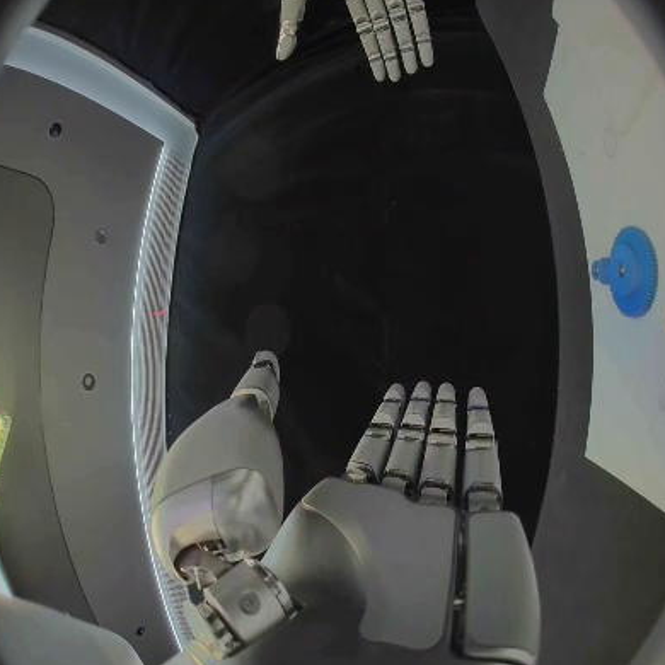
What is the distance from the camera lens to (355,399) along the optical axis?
646 millimetres

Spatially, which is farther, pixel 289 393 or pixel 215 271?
pixel 215 271

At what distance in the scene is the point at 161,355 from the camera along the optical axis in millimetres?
1181

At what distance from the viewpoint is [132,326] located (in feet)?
3.450

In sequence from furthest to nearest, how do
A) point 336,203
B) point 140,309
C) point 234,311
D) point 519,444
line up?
point 140,309 → point 234,311 → point 336,203 → point 519,444

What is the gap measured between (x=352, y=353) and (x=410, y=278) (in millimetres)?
233

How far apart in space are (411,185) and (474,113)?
0.981 feet

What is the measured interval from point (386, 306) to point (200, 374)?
2.932 ft

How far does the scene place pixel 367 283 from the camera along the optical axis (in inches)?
25.64

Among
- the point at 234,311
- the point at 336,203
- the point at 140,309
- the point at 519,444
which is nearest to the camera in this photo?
the point at 519,444

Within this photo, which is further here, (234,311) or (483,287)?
(234,311)

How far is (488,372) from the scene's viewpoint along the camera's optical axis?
1.610 feet

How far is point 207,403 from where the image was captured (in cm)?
96.5

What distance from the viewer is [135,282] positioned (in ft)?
3.466

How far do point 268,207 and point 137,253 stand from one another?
3.000ft

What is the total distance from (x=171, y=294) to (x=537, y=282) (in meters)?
1.671

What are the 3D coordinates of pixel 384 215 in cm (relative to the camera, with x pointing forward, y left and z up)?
(63.7, -15.0, 27.4)

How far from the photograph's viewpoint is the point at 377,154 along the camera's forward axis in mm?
654

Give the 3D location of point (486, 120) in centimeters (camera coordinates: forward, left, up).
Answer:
(49.8, -46.0, 51.9)

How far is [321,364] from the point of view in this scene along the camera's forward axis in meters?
0.703

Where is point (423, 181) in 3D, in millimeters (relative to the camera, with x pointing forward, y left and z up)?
(587, -260, 350)

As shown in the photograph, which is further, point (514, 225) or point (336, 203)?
point (336, 203)

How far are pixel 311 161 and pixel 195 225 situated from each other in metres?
0.775
